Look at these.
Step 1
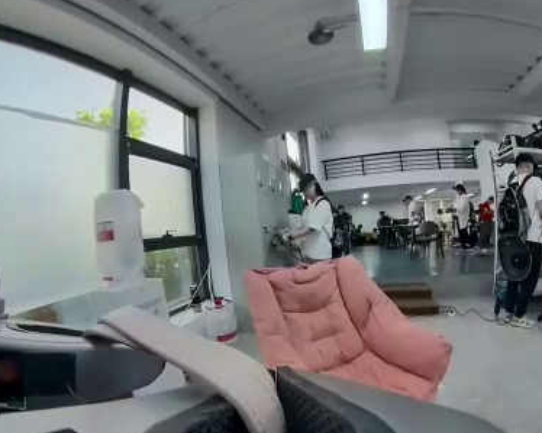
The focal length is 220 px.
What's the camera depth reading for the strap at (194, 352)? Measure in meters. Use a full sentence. In camera coordinates, the strap at (194, 352) has a depth of 0.08m.
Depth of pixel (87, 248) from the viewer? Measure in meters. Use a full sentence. From the lens, pixel (87, 248) is about 1.38m away.
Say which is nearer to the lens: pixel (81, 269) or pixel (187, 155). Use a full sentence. From the camera's viewpoint, the closer of pixel (81, 269) and pixel (187, 155) is pixel (81, 269).
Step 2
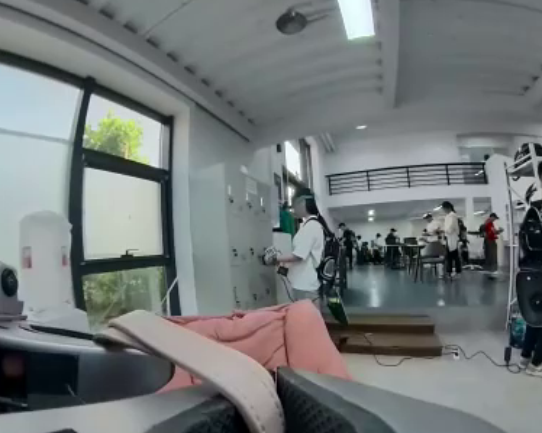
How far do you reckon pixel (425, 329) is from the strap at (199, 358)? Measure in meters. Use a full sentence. The real-world distance between pixel (425, 329) and the strap at (199, 358) is approximately 2.66m.
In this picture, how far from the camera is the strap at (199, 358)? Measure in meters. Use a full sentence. In camera coordinates, the strap at (199, 358) has a depth of 0.08m.
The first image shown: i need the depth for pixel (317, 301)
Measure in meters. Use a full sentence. Pixel (317, 301) appears at a camera distance of 1.01m.
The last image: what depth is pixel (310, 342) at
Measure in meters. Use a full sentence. The picture puts pixel (310, 342) at a depth of 0.67m.
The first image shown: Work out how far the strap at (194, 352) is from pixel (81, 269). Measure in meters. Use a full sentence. The real-world distance between the strap at (194, 352) and pixel (81, 269) is approximately 1.87m.
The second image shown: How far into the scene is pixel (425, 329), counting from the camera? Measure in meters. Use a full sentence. The camera is separated from pixel (425, 329) by 1.83m.
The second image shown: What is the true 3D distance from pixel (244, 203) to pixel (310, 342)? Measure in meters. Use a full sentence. Pixel (310, 342) lies at a distance from pixel (244, 203) of about 1.61m.
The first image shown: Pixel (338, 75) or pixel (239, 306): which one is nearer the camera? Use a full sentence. Between pixel (338, 75) and pixel (239, 306), the lens is nearest to pixel (239, 306).
